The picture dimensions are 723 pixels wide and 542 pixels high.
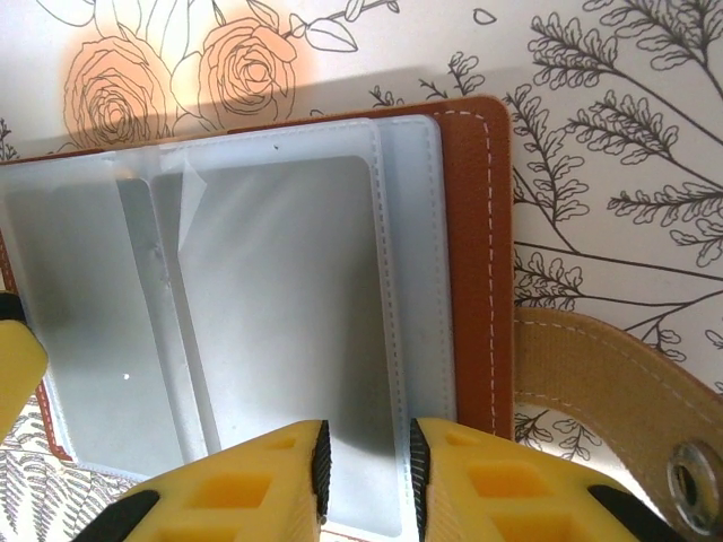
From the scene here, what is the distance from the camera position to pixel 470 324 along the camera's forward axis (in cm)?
8.6

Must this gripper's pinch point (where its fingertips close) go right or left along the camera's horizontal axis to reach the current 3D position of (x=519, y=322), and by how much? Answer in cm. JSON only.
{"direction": "right", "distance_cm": 3.0}

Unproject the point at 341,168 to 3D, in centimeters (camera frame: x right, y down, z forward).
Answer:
(-0.4, -1.9, 8.2)

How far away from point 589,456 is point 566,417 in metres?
0.01

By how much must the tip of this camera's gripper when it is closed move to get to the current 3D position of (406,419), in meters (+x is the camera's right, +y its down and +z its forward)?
(0.008, -0.004, 0.000)

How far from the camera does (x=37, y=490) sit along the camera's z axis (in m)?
0.18

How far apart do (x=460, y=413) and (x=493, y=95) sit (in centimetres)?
6.3

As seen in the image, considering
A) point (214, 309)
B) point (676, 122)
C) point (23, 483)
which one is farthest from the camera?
point (23, 483)

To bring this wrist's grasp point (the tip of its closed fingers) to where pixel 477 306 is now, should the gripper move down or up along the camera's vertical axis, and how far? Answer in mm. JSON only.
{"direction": "up", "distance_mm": 29}

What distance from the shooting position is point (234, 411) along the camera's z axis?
4.34 inches

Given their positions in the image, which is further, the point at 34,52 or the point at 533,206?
the point at 34,52

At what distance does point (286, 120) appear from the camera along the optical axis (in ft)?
0.32

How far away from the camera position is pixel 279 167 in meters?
0.09

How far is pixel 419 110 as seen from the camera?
3.23 inches

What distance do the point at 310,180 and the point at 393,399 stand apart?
0.157ft

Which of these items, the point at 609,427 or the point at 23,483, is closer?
the point at 609,427

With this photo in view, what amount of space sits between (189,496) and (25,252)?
0.10 m

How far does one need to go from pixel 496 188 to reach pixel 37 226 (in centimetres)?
11.9

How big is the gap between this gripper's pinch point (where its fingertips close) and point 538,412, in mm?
37

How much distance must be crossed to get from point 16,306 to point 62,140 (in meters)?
0.05

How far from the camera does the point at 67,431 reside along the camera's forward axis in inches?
5.47

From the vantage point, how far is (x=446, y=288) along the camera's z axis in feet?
0.28

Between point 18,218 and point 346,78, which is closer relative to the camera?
point 346,78

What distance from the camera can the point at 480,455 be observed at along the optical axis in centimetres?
7.2

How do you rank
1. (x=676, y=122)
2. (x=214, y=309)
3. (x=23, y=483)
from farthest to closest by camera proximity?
1. (x=23, y=483)
2. (x=214, y=309)
3. (x=676, y=122)

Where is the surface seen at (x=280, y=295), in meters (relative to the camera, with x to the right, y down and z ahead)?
(-0.018, 0.005, 0.095)

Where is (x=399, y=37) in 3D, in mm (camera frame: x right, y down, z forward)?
(7, -46, 86)
